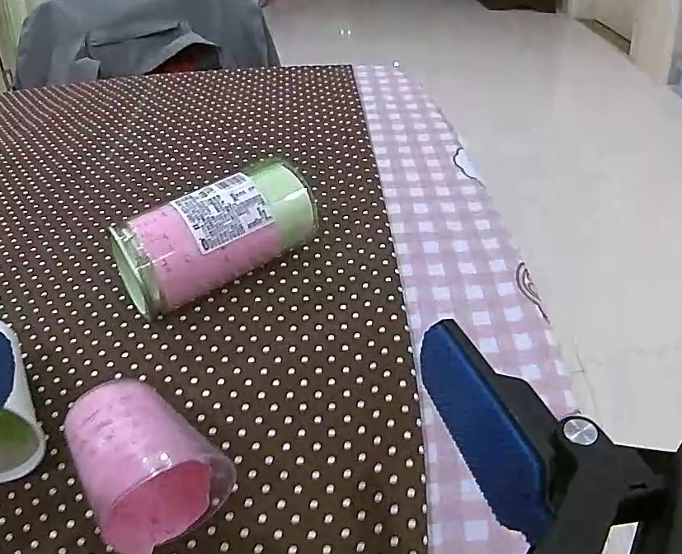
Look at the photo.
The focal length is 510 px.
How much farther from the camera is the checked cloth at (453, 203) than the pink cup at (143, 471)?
Roughly 9.4 inches.
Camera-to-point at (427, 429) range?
Roughly 10.9 inches from the viewpoint.
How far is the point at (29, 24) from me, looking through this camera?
About 29.7 inches from the camera.
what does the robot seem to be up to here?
it looks like it's about to pick up or tidy the containers lying on their sides on the table, though the exact task isn't clear.
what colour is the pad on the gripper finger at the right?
The pad on the gripper finger is dark blue.
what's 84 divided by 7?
it's 12
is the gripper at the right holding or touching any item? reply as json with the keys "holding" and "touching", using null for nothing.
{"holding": null, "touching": null}
